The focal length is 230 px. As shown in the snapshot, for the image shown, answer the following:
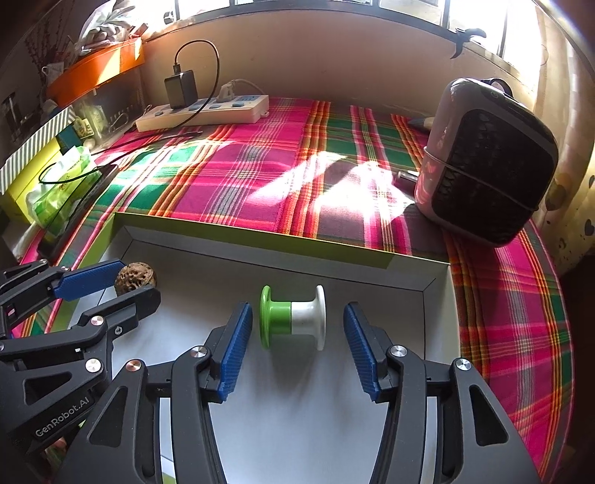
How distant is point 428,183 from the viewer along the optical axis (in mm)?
156

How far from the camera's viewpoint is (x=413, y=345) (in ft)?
0.389

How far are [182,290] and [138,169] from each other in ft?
0.682

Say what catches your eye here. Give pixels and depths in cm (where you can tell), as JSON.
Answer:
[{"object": "small pink heater", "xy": [487, 164]}, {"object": "box floor", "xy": [248, 277], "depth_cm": 14.7}]

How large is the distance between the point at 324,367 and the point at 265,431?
0.163 ft

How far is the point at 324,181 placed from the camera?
210 millimetres

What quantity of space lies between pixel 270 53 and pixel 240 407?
20.37 inches

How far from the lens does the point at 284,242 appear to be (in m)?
0.127

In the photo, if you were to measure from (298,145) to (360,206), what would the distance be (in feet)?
0.394

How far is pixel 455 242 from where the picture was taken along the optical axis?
0.168m

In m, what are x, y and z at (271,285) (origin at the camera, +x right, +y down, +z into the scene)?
(-0.015, 0.022, 0.143)

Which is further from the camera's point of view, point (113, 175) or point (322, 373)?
point (113, 175)

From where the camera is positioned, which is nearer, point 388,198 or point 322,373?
point 322,373

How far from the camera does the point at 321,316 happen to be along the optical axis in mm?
103

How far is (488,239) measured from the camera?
150 millimetres

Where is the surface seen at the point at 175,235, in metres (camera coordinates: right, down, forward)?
(-0.085, -0.010, 0.147)

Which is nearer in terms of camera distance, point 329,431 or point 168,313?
point 329,431

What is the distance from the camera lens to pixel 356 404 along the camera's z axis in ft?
0.331
